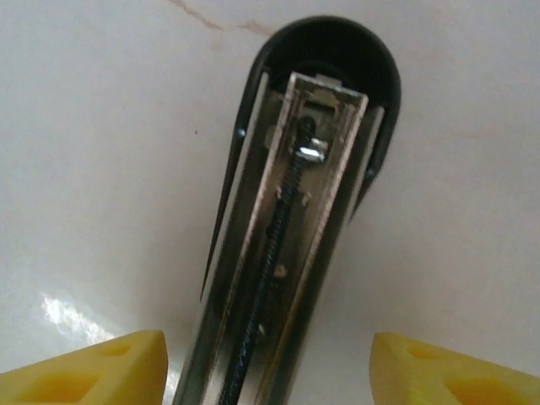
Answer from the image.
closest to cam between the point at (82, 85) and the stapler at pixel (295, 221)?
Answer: The stapler at pixel (295, 221) is closer.
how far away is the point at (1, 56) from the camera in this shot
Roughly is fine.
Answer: The point at (1, 56) sits about 9 cm away.
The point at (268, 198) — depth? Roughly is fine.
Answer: About 7 cm.
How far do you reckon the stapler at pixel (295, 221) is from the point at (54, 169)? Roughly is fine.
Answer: Close to 7 cm.
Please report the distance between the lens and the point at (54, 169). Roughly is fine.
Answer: 10 cm, roughly.
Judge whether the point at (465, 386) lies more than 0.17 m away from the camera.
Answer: No.
